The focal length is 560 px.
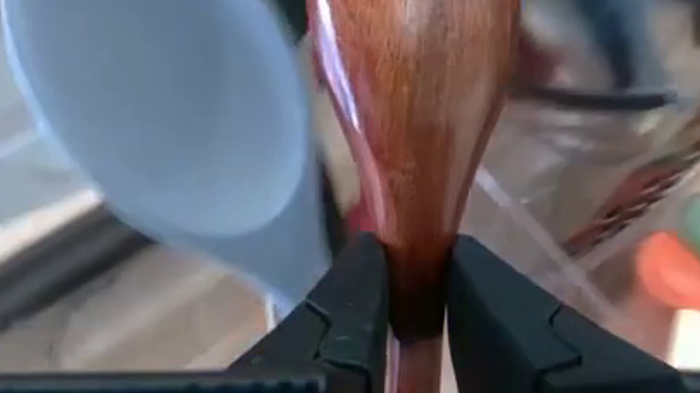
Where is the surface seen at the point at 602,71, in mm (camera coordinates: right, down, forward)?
(69, -34, 149)

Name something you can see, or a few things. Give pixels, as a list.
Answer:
- brown wooden spoon (411, 35)
- grey ladle bowl (154, 104)

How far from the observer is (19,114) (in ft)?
0.873

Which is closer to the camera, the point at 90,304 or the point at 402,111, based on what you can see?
the point at 402,111

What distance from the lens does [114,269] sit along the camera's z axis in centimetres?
24.1

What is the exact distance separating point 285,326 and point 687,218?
0.153 m

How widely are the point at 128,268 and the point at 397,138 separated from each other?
18.6cm

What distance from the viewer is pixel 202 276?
243 millimetres

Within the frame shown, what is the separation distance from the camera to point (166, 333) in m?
0.233

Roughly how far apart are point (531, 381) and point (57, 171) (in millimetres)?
246

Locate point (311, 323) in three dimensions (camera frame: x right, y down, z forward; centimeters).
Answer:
(-0.5, 1.6, 7.1)

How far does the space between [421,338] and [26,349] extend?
0.625ft

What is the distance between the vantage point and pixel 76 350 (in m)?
0.227

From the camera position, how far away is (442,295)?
99mm

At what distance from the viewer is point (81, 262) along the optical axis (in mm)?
230

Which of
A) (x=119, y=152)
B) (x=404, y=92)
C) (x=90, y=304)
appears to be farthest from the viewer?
(x=90, y=304)

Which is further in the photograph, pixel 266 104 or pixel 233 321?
pixel 233 321

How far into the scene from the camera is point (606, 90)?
151 millimetres
